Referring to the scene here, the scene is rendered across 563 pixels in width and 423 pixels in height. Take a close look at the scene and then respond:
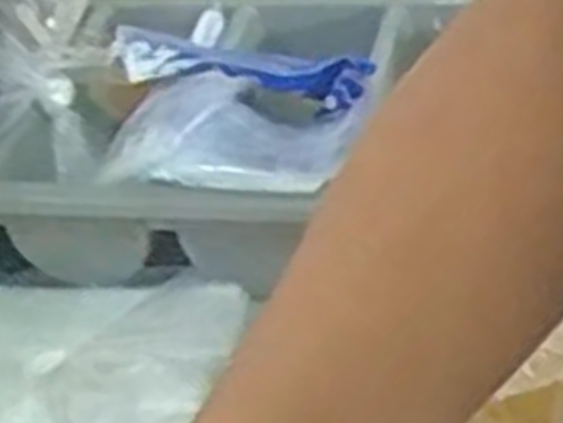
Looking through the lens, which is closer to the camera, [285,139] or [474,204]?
[474,204]

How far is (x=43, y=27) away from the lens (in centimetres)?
87.7

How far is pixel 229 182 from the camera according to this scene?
2.429ft

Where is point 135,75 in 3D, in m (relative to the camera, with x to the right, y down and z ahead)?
(-0.087, -0.081, 0.745)

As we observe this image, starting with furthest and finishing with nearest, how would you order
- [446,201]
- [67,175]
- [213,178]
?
[67,175] → [213,178] → [446,201]

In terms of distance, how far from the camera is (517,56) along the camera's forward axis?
355 mm

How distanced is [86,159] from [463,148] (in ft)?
1.752

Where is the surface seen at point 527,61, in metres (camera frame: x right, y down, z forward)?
(0.071, -0.044, 0.353)

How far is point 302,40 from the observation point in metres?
0.886

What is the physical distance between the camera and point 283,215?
74.1cm

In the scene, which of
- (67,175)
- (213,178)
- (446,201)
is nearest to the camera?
(446,201)

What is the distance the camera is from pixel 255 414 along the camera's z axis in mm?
308

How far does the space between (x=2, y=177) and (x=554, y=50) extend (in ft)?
1.659

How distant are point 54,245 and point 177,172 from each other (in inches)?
4.13

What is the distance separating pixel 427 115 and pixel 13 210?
48.0cm

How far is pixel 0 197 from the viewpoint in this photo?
0.779 m

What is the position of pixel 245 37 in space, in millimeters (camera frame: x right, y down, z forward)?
(-26, -129, 917)

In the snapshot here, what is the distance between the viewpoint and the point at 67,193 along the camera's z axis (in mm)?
782

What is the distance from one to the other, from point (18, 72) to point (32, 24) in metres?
0.051

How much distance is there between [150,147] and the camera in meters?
0.753

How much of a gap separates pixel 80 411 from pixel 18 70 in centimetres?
25.2

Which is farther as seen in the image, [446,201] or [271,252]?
[271,252]
